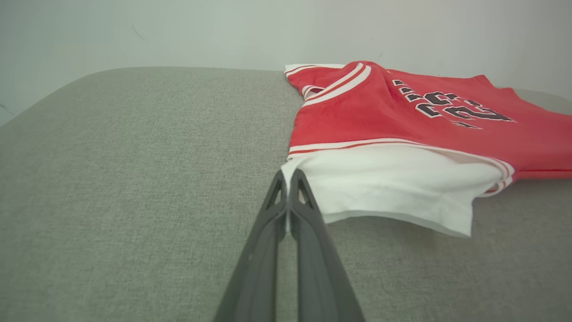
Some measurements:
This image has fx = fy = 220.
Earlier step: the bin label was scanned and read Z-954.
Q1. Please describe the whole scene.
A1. A red garment with white trim and dark lettering lies on a grey, fabric-covered surface with a rounded corner. A piece of white fabric shows at its near edge, where the dark jaws of a gripper meet it. A pale, plain wall is behind.

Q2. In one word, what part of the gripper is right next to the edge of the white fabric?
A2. Tips

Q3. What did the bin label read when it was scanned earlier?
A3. The bin label read Z-954.

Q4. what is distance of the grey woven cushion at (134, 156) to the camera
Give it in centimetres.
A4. Its depth is about 18.0 cm.

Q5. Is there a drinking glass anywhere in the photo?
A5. No, there isn't.

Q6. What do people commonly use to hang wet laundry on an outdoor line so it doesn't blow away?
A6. Clothes pegs

